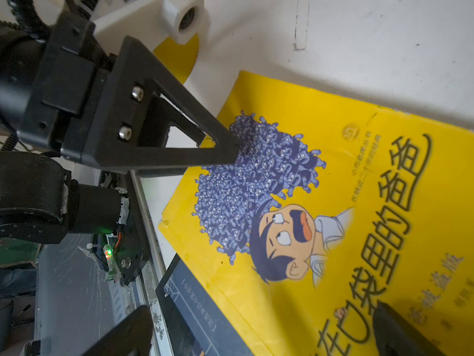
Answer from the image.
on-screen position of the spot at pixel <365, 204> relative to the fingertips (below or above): above
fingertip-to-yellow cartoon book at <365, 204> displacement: 5.3 cm right, 3.4 cm up, 3.4 cm forward
